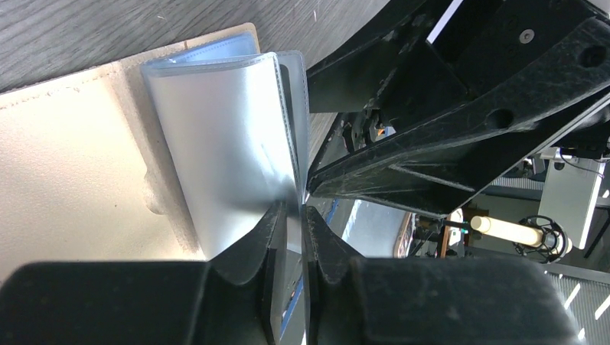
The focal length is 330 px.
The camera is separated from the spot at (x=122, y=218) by 12.8 centimeters.
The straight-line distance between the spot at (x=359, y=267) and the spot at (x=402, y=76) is 17.4 centimeters.
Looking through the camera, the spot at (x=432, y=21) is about 16.6 centimeters away.
